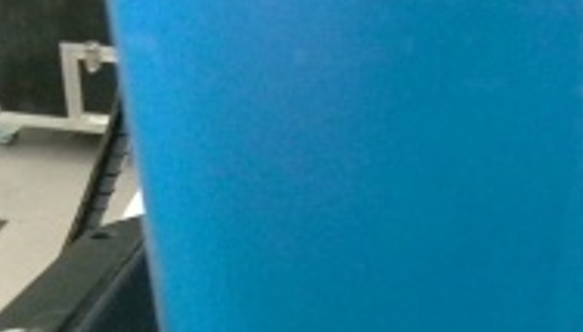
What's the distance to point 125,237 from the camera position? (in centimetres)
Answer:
9.4 cm
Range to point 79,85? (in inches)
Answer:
85.8 in
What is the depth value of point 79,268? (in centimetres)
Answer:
8.5 cm
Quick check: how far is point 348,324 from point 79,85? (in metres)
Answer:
2.246 m
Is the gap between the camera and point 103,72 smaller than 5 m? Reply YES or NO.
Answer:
YES
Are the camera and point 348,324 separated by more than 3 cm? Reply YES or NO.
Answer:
YES
